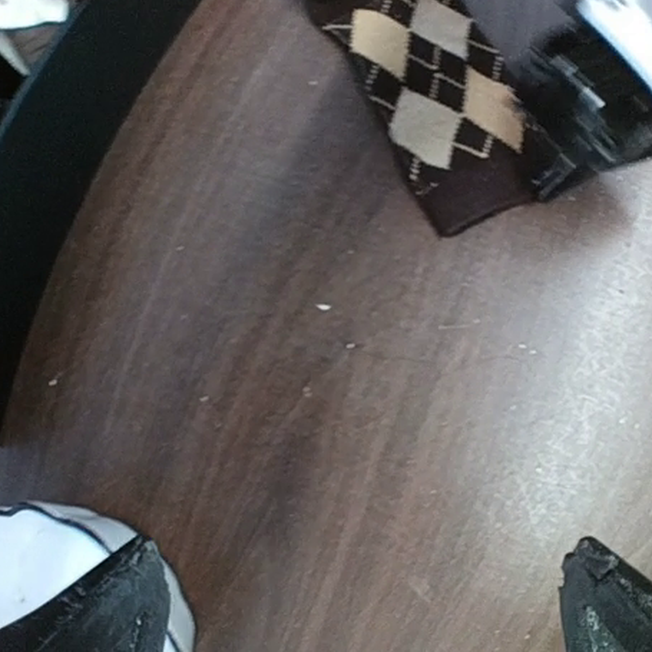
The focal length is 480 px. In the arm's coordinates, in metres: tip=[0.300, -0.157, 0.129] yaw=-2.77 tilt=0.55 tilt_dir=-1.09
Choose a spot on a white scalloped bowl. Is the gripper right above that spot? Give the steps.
White scalloped bowl: pixel (26, 550)
Where the gripper would land: (382, 471)
Gap right in the image ≈ -0.186 m
Gap up in the image ≈ -0.056 m
Image right, in the arm's axes = (cos(yaw), sin(yaw)) = (cos(-2.77), sin(-2.77)) = (-0.932, -0.363)
Image up, in the arm's axes = (-sin(yaw), cos(yaw)) = (0.363, -0.932)
Move = gap right * image right + gap up * image up = -0.186 * (-0.932, -0.363) + (-0.056) * (0.363, -0.932) = (0.153, 0.120) m
Target = tip + move = (0.300, -0.157) + (0.153, 0.120) = (0.453, -0.037) m
Distance to move = sqrt(0.153^2 + 0.120^2) = 0.194 m
Lined up (within 0.02 m)? 0.194 >= 0.02, so no
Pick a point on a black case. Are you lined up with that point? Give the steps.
Black case: pixel (62, 121)
Where the gripper would land: (382, 471)
Gap right in the image ≈ -0.149 m
Gap up in the image ≈ 0.160 m
Image right, in the arm's axes = (cos(yaw), sin(yaw)) = (cos(-2.77), sin(-2.77)) = (-0.932, -0.363)
Image up, in the arm's axes = (-sin(yaw), cos(yaw)) = (0.363, -0.932)
Move = gap right * image right + gap up * image up = -0.149 * (-0.932, -0.363) + 0.160 * (0.363, -0.932) = (0.197, -0.095) m
Target = tip + move = (0.300, -0.157) + (0.197, -0.095) = (0.497, -0.252) m
Distance to move = sqrt(0.197^2 + (-0.095)^2) = 0.219 m
Lined up (within 0.02 m)? 0.219 >= 0.02, so no
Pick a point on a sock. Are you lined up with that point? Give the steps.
Sock: pixel (427, 68)
Where the gripper would land: (382, 471)
Gap right in the image ≈ 0.026 m
Gap up in the image ≈ 0.200 m
Image right, in the arm's axes = (cos(yaw), sin(yaw)) = (cos(-2.77), sin(-2.77)) = (-0.932, -0.363)
Image up, in the arm's axes = (-sin(yaw), cos(yaw)) = (0.363, -0.932)
Move = gap right * image right + gap up * image up = 0.026 * (-0.932, -0.363) + 0.200 * (0.363, -0.932) = (0.048, -0.196) m
Target = tip + move = (0.300, -0.157) + (0.048, -0.196) = (0.348, -0.353) m
Distance to move = sqrt(0.048^2 + (-0.196)^2) = 0.202 m
Lined up (within 0.02 m)? 0.202 >= 0.02, so no
